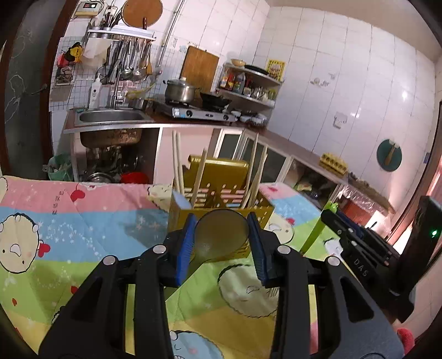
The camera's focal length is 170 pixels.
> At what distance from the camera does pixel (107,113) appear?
94.2 cm
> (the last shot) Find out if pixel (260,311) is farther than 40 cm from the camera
nope
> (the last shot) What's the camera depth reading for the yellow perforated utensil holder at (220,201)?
29.1 cm
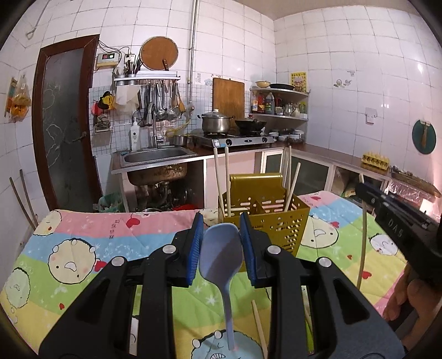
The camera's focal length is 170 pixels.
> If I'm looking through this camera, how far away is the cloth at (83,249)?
27.0 cm
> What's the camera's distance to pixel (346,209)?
43.9 cm
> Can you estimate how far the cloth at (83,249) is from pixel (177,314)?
26.7 cm
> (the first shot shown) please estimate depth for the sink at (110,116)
92.9 cm
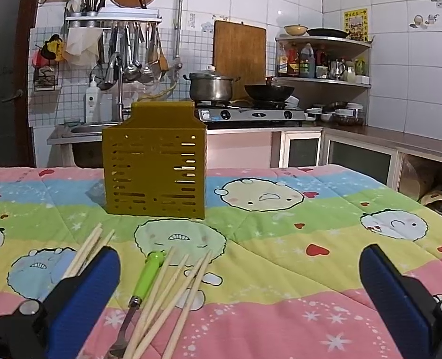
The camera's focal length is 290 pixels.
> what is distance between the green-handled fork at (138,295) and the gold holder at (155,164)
20.3 cm
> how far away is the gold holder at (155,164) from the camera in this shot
40.3 cm
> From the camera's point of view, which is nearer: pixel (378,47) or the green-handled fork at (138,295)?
the green-handled fork at (138,295)
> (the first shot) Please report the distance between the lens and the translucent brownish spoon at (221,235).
11.6 cm
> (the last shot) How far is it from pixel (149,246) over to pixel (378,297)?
28.7 cm
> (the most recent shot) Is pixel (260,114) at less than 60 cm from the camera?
nope
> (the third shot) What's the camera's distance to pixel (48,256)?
28.8 cm
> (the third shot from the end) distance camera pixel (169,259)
7.5 cm
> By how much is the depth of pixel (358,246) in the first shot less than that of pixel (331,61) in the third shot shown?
188.9 cm
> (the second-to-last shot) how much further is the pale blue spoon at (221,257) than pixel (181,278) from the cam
4.5 cm
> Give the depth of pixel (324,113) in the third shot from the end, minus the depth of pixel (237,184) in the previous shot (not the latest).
125.9 cm
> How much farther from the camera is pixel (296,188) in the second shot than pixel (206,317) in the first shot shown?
144.5 cm
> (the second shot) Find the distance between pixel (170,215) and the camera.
43.9 cm
